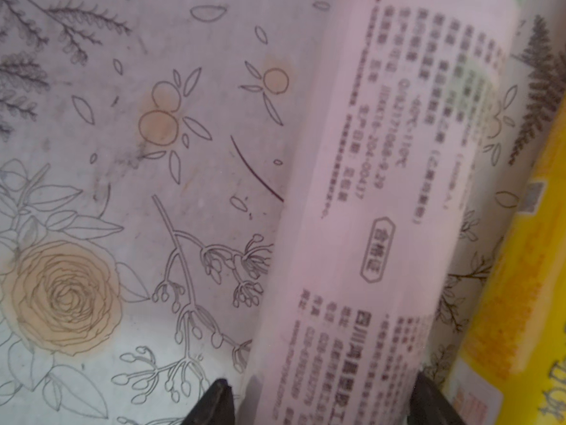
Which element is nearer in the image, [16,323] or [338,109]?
[338,109]

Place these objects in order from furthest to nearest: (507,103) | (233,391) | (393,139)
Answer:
(233,391), (507,103), (393,139)

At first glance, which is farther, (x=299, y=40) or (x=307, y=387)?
(x=299, y=40)

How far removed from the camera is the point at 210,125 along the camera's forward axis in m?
0.109

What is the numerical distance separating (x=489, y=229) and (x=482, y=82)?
0.061 metres

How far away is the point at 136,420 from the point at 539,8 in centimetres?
19.5

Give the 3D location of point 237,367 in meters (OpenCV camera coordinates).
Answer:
(-0.015, 0.052, 0.121)

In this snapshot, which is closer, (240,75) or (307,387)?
(307,387)

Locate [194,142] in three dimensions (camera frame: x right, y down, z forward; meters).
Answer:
(-0.028, -0.022, 0.110)

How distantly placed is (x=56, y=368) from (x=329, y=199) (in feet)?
0.378

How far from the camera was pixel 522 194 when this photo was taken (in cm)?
10.5

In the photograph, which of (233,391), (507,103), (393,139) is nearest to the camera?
(393,139)

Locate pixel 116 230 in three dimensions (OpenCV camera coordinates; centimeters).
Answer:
(-5.4, 0.5, 11.6)

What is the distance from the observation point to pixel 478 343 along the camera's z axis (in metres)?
0.095

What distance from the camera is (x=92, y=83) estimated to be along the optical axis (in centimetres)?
10.9

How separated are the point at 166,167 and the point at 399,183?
7.8cm

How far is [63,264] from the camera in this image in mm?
119

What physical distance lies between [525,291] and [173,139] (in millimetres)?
117

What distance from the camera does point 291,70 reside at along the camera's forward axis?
105 millimetres

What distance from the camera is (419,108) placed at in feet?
0.215

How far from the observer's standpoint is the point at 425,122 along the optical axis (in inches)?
2.58

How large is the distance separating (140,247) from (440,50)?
0.105 meters

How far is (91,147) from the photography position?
0.368ft
